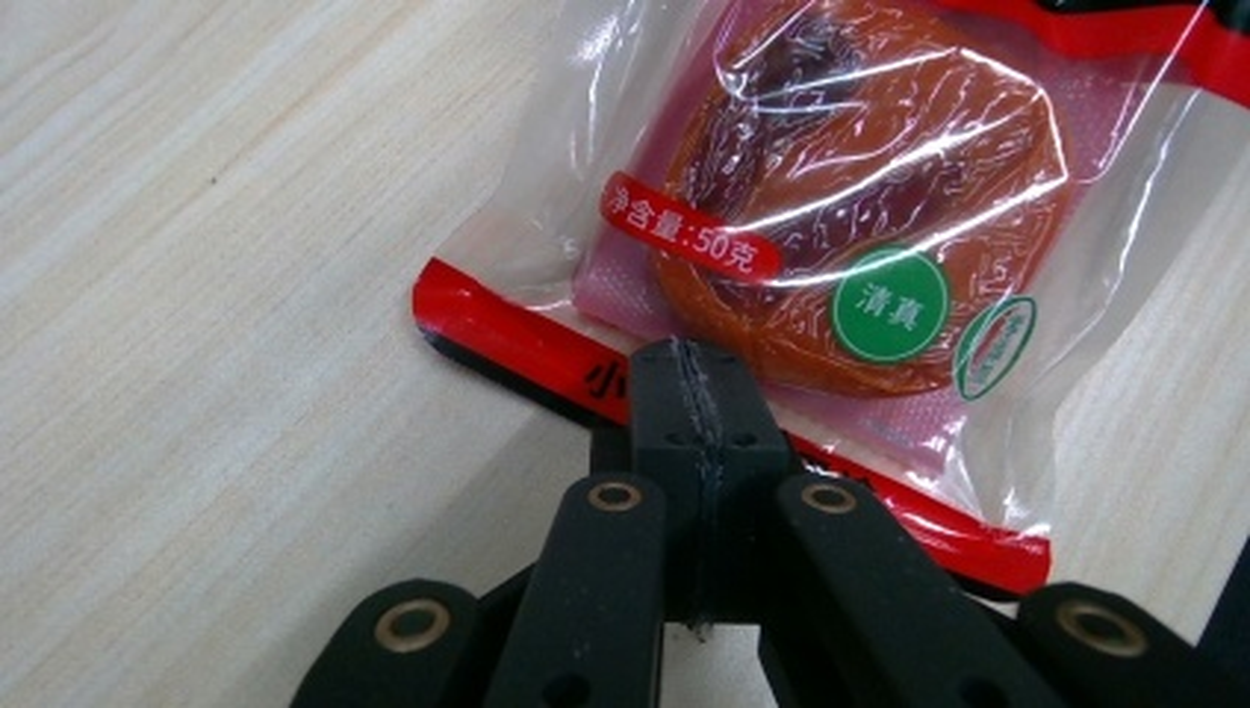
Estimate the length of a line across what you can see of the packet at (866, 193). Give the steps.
Actual size ≈ 13.1 cm
Endpoints: (551, 62), (1136, 306)
Size in pixels = √((1136 − 551)² + (306 − 62)²) = 634 px
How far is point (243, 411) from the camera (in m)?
0.110
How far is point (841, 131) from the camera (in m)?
0.100
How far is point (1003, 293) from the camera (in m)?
0.100
